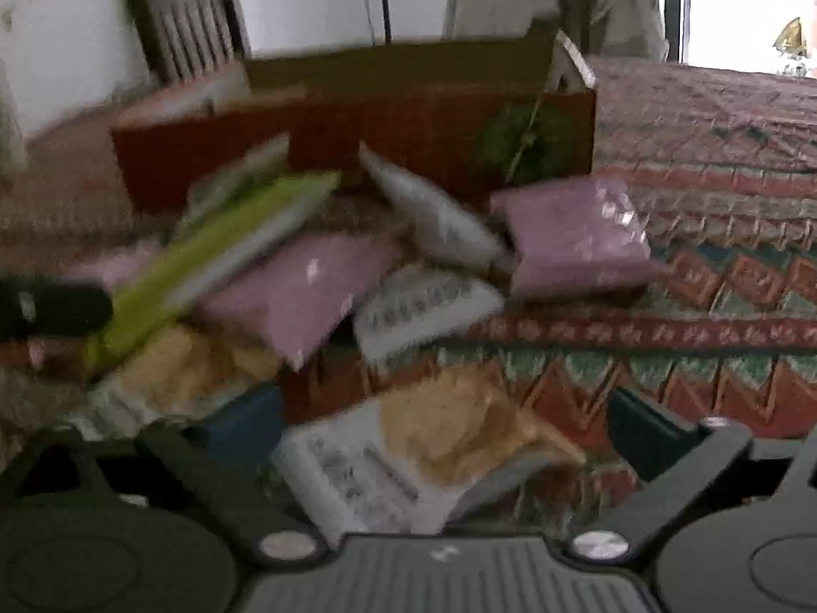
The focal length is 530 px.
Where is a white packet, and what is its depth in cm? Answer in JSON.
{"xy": [419, 305], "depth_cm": 22.4}
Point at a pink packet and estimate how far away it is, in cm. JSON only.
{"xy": [578, 230], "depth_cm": 24.2}
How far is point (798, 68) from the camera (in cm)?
304.6
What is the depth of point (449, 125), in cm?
29.2
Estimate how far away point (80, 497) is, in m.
0.057
